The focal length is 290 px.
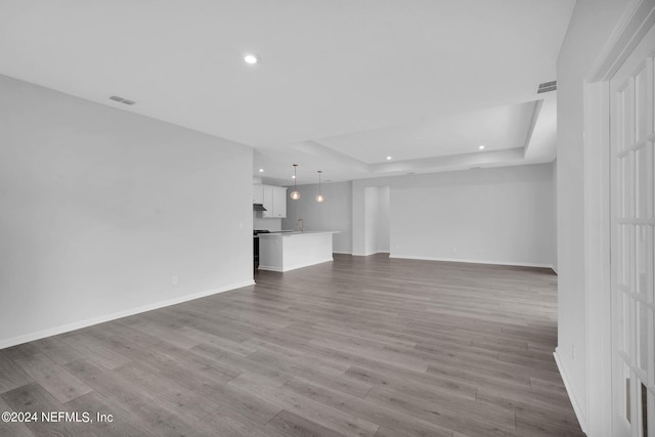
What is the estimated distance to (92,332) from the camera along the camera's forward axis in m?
3.25

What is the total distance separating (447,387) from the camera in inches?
84.3

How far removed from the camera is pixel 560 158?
7.53 ft

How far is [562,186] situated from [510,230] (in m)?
6.48

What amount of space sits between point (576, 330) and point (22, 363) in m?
4.36

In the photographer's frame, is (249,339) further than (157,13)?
Yes

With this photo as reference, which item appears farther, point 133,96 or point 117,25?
point 133,96

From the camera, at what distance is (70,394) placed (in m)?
2.11

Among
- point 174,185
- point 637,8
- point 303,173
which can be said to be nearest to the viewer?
point 637,8

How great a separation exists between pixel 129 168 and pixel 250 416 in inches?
137

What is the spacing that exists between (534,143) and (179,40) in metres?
5.92

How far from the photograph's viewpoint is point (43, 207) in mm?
3104

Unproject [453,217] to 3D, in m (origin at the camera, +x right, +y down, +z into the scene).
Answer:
(3.73, -0.03, 8.59)

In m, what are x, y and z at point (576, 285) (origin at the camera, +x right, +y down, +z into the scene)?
(1.60, 0.43, 1.87)

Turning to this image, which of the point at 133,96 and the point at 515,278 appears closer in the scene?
the point at 133,96

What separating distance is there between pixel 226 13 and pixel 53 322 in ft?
11.9

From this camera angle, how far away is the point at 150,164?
13.3 feet

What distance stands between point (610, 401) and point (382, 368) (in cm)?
139

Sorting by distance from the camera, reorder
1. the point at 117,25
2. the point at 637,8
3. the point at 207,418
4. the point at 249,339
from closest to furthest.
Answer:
1. the point at 637,8
2. the point at 207,418
3. the point at 117,25
4. the point at 249,339

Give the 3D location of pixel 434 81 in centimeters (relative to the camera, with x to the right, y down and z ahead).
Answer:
(114, -146, 311)

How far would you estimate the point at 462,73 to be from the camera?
2936 mm

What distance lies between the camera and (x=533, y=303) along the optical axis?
4281mm

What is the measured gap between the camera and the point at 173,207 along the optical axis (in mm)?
4328
